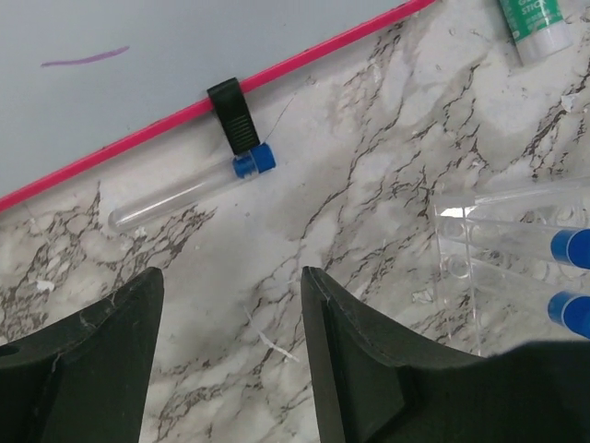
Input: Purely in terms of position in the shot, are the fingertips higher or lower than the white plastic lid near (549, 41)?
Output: The fingertips are lower in the shot.
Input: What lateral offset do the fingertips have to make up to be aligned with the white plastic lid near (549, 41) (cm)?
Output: Maybe 14.4 centimeters to the right.
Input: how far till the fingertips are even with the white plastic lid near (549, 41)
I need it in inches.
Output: 3.9 inches or so.
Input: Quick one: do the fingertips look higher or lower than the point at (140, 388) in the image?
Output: In the image, the fingertips appear higher than the point at (140, 388).
